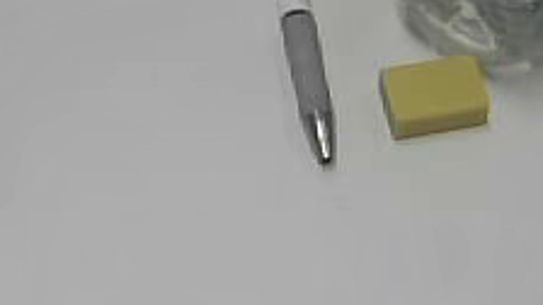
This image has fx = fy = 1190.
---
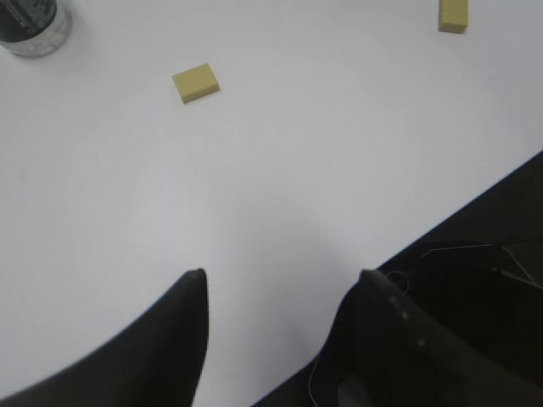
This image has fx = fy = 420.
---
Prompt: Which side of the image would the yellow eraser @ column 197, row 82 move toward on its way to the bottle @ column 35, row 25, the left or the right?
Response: left

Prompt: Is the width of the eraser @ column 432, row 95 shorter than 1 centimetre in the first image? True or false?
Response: false

